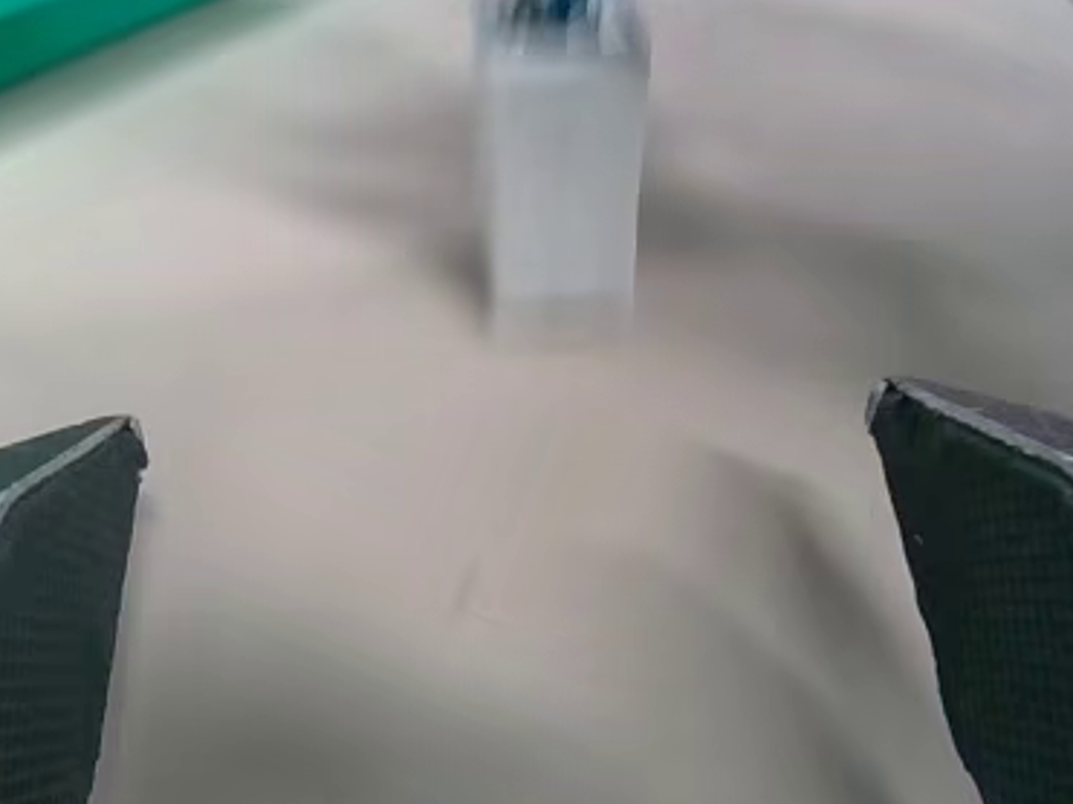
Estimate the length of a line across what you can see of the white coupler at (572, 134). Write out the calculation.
True size ≈ 1.8 cm
Edge pixels: (478, 134), (643, 134)
Apparent size = 643 - 478 = 165 px
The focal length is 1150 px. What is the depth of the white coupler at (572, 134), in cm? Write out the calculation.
Depth = focal length * true size / apparent size = 1150 * 1.8 / 165 = 12.5 cm
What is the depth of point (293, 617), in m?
0.105
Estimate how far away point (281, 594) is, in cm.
10.7
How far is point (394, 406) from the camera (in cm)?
12.6
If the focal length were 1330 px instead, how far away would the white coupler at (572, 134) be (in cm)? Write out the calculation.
Depth = focal length * true size / apparent size = 1330 * 1.8 / 165 = 14.5 cm
